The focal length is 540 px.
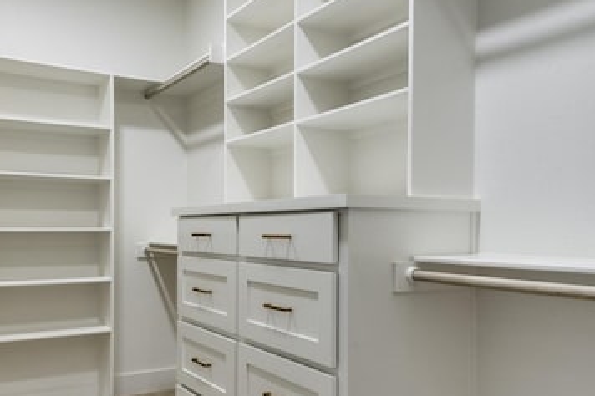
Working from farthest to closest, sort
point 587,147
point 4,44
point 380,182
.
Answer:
point 4,44 > point 380,182 > point 587,147

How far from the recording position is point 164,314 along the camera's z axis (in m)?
3.32

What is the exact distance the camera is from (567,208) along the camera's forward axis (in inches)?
60.9

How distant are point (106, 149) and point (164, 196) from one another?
55 centimetres

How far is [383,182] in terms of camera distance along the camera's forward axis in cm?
207

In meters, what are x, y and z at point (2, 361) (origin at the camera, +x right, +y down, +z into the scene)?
(-1.59, 0.88, 2.70)

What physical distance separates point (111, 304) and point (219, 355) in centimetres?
116

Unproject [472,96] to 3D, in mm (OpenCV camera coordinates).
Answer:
(525, -309, 1776)

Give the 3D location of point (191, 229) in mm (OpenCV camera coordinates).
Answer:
(-441, 132, 2186)

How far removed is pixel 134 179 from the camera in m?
3.28

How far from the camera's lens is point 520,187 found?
1651 mm

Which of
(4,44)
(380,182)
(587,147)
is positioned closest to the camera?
(587,147)

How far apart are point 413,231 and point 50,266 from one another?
2.15 metres

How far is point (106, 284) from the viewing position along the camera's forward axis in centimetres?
294

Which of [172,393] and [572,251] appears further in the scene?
[172,393]

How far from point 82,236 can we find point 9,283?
0.52 meters

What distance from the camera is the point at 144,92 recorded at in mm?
3310

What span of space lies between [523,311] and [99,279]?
6.93ft

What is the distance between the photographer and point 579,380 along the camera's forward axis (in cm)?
149

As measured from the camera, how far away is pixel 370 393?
4.78 ft

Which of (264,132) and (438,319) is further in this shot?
(264,132)

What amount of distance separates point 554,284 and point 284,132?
1.24 metres

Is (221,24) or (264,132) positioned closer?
(264,132)
